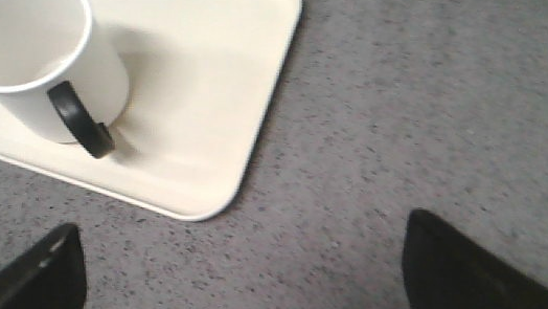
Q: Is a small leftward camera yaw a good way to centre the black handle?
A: yes
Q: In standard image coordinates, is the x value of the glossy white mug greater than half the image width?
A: no
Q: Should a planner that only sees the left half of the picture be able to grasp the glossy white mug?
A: yes
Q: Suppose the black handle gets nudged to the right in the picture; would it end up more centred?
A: yes
